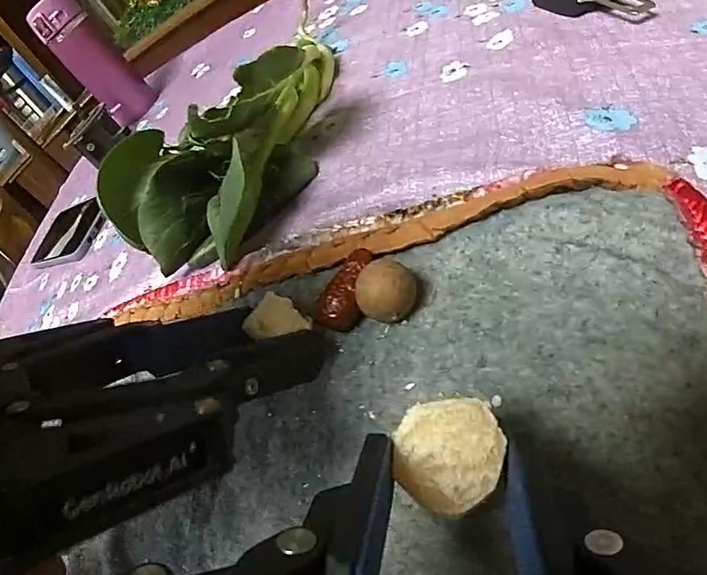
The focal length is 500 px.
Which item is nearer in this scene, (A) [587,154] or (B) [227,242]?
(A) [587,154]

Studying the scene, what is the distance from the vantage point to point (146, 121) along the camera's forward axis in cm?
55.4

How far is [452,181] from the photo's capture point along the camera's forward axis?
0.652 ft

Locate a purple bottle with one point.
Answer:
[85, 51]

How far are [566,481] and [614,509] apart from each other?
0.016 m

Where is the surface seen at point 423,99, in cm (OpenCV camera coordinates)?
(3.6, -10.5, 26.1)

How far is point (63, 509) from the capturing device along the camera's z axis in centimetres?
8.2

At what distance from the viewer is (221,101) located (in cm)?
44.0

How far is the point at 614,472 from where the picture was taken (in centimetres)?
11.2

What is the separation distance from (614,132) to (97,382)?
22.9cm

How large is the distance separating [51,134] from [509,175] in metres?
1.647

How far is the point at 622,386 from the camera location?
0.402 feet

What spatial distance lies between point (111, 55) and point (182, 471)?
0.620 m

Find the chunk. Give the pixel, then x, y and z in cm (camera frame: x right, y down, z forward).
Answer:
[276, 317], at (-3.0, 1.1, 18.9)

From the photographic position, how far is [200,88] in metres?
0.504

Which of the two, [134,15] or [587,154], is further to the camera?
[134,15]

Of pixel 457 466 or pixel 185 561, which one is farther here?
pixel 185 561

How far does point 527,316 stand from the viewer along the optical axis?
0.151m

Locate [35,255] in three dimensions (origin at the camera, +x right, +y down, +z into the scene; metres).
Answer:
(-0.384, -0.045, 0.504)
